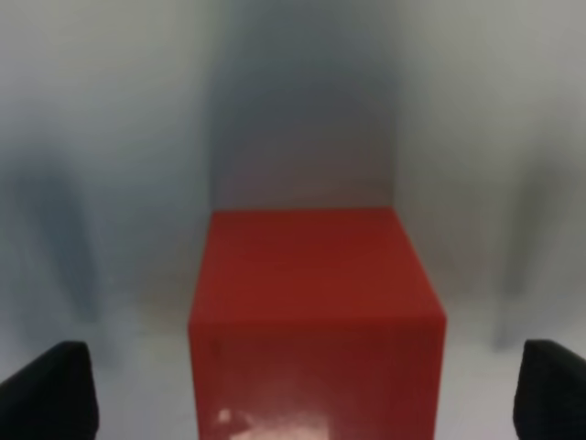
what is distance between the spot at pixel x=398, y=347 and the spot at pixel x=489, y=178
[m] 0.052 m
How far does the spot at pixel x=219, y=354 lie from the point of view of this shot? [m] 0.090 m
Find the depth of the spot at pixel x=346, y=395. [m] 0.095 m
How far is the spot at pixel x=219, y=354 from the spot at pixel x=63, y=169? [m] 0.057 m
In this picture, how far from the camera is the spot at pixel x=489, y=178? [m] 0.124 m
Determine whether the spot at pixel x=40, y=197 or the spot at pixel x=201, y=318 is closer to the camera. the spot at pixel x=201, y=318
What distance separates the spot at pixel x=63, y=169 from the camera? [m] 0.119 m
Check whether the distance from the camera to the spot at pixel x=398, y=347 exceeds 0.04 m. yes
